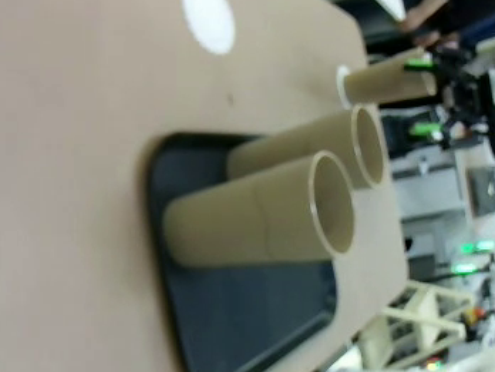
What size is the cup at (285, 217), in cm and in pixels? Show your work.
Physical span ≈ 16.8 cm
Endpoints: (171, 252), (350, 198)
Span in the image = √((350 − 171)² + (252 − 198)²) = 187 px
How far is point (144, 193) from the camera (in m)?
0.445
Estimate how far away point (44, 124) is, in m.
0.353
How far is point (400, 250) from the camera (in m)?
1.099
